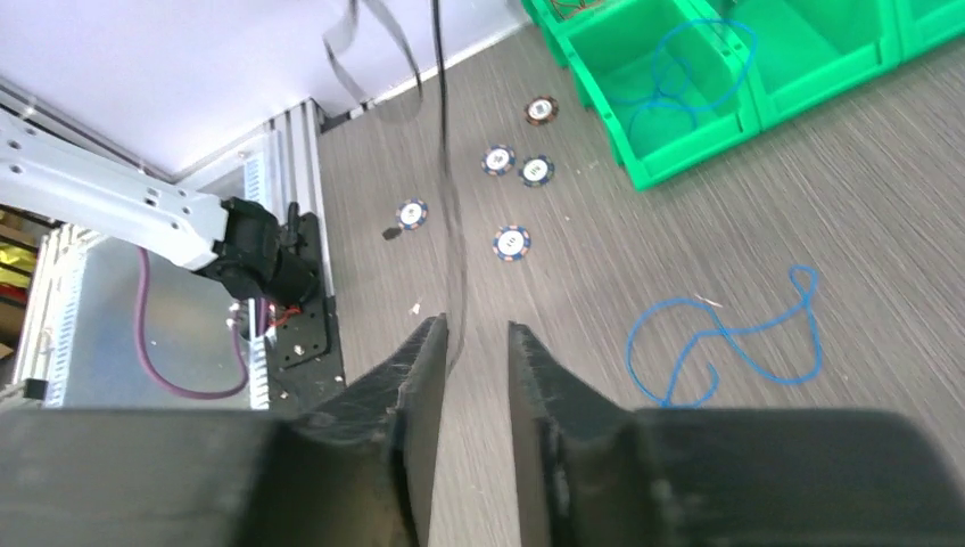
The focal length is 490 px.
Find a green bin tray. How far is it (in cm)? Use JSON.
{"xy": [608, 46], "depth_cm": 52.4}
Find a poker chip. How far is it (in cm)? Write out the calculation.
Pixel: (511, 242)
Edge pixels: (498, 256), (525, 230)
Apparent size = √((525 - 498)² + (256 - 230)²) = 37 px
True size ≈ 4.0 cm
Distance = focal length · true size / apparent size = 490 · 4.0 / 37 = 53.0 cm
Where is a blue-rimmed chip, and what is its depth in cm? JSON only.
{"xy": [413, 210], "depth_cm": 59.3}
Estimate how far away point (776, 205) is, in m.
0.440
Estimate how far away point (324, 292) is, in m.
0.592
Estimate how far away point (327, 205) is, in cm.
65.1
